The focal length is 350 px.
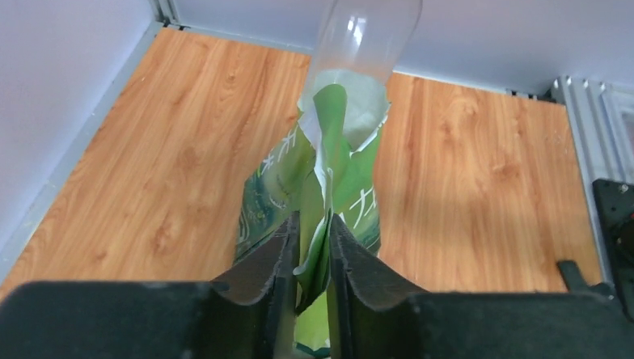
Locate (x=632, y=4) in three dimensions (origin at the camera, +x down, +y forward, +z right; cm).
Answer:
(-25.3, 50.3, 45.6)

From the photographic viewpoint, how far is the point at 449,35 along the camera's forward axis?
59.4cm

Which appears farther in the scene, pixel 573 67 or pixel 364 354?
pixel 573 67

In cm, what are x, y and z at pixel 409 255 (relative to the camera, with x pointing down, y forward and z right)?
(9.5, 44.2, 11.7)

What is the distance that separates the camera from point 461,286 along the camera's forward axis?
0.427 metres

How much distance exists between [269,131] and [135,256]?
0.242 metres

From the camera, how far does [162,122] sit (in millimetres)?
508

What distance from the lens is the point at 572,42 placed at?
1.862ft

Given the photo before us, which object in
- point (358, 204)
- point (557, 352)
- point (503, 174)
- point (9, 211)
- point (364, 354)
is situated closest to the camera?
point (557, 352)

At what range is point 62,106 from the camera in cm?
47.1

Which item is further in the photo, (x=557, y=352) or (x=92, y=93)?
(x=92, y=93)

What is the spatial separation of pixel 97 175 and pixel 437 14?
56.3 centimetres

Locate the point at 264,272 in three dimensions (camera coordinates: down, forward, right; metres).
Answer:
(0.022, 0.084, -0.013)

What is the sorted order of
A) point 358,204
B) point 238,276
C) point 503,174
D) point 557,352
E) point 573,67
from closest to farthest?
point 557,352, point 238,276, point 358,204, point 503,174, point 573,67

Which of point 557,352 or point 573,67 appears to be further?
point 573,67

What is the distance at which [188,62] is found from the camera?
56.9 centimetres

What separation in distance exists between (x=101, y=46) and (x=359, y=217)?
0.491 m

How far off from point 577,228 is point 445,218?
0.187 metres

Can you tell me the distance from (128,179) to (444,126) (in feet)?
1.524

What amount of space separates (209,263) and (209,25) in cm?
47.0

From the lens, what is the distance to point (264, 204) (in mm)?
319

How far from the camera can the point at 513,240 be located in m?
0.462

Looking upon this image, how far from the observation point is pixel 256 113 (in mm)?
529
